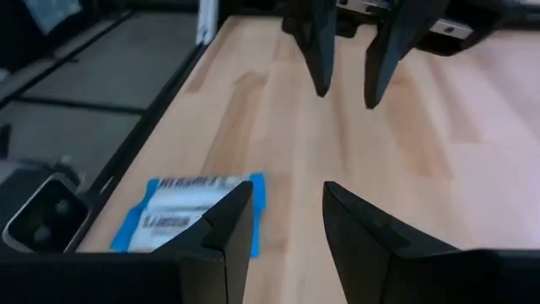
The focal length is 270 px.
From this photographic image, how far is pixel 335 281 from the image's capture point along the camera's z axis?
0.553 ft

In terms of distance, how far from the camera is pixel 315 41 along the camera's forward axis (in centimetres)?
16.8

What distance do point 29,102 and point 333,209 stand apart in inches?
86.97

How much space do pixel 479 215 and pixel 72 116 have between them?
6.199 feet

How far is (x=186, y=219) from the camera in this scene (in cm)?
18.8

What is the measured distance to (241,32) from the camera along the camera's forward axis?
17.09 inches

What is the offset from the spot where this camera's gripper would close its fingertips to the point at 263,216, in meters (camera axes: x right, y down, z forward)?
(-0.015, 0.029, 0.092)

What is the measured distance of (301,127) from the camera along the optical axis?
0.27 metres

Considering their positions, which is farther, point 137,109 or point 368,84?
point 137,109

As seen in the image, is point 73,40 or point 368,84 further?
point 73,40

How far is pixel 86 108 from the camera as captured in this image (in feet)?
5.33

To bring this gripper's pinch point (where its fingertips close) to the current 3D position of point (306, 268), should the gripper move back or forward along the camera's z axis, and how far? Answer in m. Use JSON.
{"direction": "forward", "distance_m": 0.066}

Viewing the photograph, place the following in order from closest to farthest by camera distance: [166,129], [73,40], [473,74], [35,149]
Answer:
[166,129], [473,74], [35,149], [73,40]

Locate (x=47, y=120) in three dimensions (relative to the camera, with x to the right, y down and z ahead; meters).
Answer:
(-1.263, -0.173, 1.553)

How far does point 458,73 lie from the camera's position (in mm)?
346

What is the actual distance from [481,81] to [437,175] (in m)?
0.19

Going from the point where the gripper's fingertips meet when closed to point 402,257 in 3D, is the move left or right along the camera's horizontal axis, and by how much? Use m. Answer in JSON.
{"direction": "right", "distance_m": 0.017}

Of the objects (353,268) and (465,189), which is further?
(465,189)

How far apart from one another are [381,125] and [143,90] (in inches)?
10.52

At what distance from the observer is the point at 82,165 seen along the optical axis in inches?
9.18

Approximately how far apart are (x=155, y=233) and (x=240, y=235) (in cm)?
12.8

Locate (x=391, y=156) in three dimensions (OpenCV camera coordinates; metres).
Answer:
(0.109, 0.005, 0.244)

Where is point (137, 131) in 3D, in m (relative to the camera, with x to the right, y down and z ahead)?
(-0.127, -0.019, 0.265)

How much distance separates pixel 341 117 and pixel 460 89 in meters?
0.16

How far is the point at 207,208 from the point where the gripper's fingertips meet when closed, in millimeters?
103

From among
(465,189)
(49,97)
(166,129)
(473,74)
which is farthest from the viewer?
(49,97)

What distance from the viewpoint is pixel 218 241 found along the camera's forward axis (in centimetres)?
6.2
